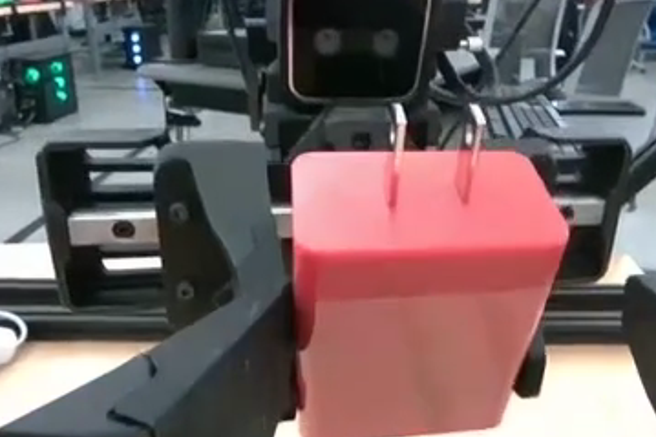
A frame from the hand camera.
Measured across, the red block at (424, 266) comes to 0.04 m.
Looking through the camera, the red block at (424, 266) is about 0.10 m away.
